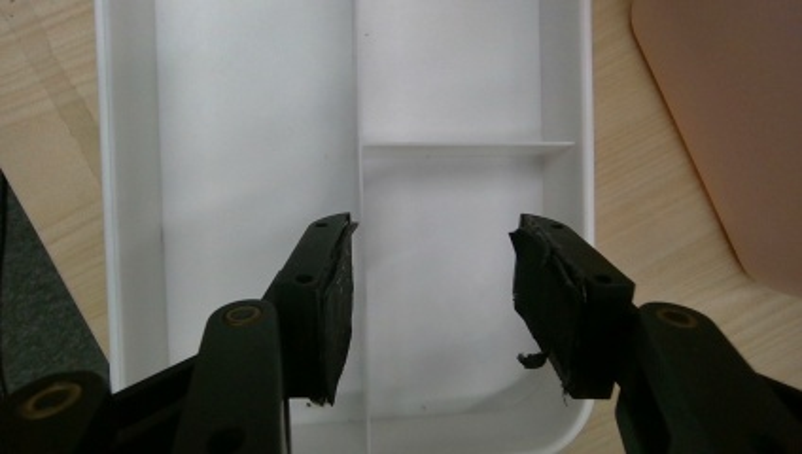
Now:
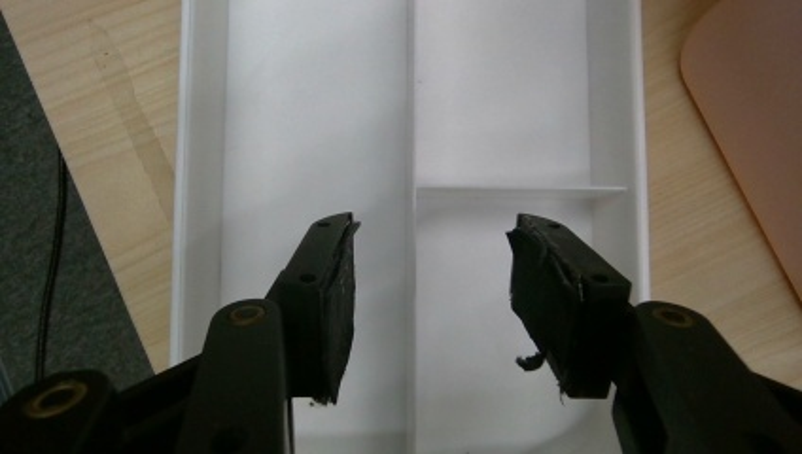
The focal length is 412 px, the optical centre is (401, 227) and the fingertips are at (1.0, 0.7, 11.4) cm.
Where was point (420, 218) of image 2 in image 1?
[369, 179]
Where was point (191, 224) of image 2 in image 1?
[123, 201]
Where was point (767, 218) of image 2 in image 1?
[707, 171]
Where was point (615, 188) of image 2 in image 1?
[565, 143]
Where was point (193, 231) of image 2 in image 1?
[126, 209]
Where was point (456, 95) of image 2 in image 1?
[405, 48]
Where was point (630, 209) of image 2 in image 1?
[577, 163]
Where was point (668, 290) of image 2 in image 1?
[615, 244]
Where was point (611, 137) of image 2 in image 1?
[561, 91]
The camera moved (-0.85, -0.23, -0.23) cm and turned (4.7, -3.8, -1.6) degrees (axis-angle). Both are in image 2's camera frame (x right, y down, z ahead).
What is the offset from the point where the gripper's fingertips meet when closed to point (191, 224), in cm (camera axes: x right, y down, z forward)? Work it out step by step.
Match in image 1: (123, 201)
Lens distortion: small
With the camera's turn undone = (123, 201) rotated by (-4.7, 3.8, 1.6) degrees = (162, 228)
Disparity in x = 162 - 191 = -29 px
Pixels from centre = 162 - 401 = -239 px
Depth = (focal length · move right - pixels from centre · move ahead) / disparity = (412 · (-0.85) - (-239) · (-0.23)) / (-29) = (-350.2 - 54.97) / (-29) = -405.17 / (-29) = 14.0 cm
Right of the camera = (x - centre x) · depth / focal length = (191 - 401) · 14.0 / 412 = -7.1 cm
Down from the camera = (y - centre y) · depth / focal length = (224 - 227) · 14.0 / 412 = -0.1 cm
Offset = (right, down, depth) - fingertips = (-7.1, -0.1, 14.0) - (1.0, 0.7, 11.4) = (-8.1, -0.8, 2.6) cm
Would closing now pinch that exact spot? no
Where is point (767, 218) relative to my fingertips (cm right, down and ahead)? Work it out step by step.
Match in image 1: (707, 171)
Lens distortion: small
With the camera's turn undone = (707, 171) rotated by (-4.7, 3.8, 1.6) degrees = (750, 212)
Disparity in x = 750 - 767 = -17 px
Pixels from centre = 750 - 401 = 349 px
Depth = (focal length · move right - pixels from centre · move ahead) / disparity = (412 · (-0.85) - 349 · (-0.23)) / (-17) = (-350.2 - (-80.27)) / (-17) = -269.93 / (-17) = 15.9 cm
Right of the camera ≈ 14.3 cm
Down from the camera ≈ -0.3 cm
Offset = (right, down, depth) - fingertips = (14.3, -0.3, 15.9) - (1.0, 0.7, 11.4) = (13.3, -1.0, 4.5) cm
Would closing now pinch that exact spot? no
